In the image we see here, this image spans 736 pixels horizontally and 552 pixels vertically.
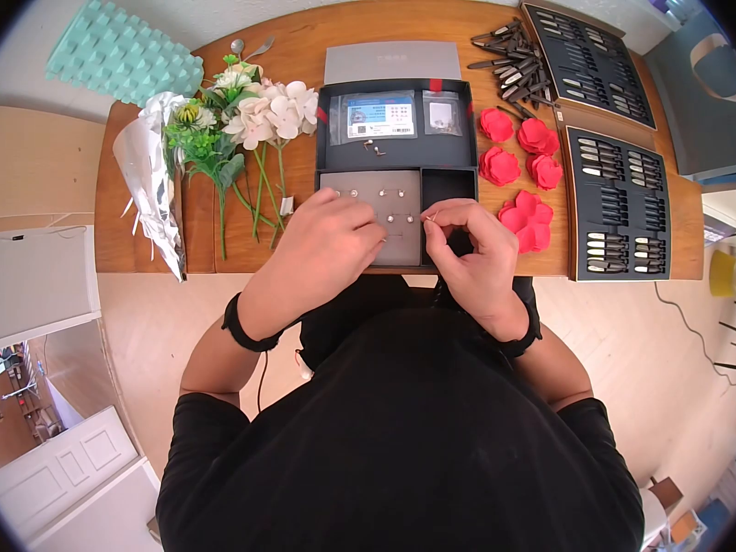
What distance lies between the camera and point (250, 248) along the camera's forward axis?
1.313 feet

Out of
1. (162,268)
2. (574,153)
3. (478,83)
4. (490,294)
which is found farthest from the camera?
(162,268)

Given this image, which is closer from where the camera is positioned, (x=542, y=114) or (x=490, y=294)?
(x=490, y=294)

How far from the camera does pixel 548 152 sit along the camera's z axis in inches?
11.95

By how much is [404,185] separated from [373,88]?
0.523 ft

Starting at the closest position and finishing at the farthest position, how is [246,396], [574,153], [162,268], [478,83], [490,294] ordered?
[490,294], [574,153], [478,83], [246,396], [162,268]

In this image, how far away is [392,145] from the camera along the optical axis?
350 millimetres

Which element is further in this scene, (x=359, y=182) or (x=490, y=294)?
(x=359, y=182)

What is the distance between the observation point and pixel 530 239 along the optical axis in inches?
12.83

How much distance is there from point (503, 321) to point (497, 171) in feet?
0.621

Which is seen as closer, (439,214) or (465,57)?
(439,214)

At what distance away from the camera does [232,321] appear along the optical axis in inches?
11.03

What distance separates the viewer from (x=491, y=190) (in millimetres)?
342

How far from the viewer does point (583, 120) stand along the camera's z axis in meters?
0.281

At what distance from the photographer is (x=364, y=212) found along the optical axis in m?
0.287

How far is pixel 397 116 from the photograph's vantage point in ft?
1.122

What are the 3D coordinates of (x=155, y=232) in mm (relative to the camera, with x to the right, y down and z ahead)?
(-362, -76, 379)

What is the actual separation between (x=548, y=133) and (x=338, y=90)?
0.303m

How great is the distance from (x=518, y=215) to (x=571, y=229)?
0.088 m

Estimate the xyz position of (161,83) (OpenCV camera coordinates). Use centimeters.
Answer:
(-34.3, -32.0, 29.0)

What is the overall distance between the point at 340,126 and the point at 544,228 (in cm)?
31.2

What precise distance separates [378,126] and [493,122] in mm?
158

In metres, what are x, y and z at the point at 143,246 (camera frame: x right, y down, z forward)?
(-0.454, -0.060, 0.437)
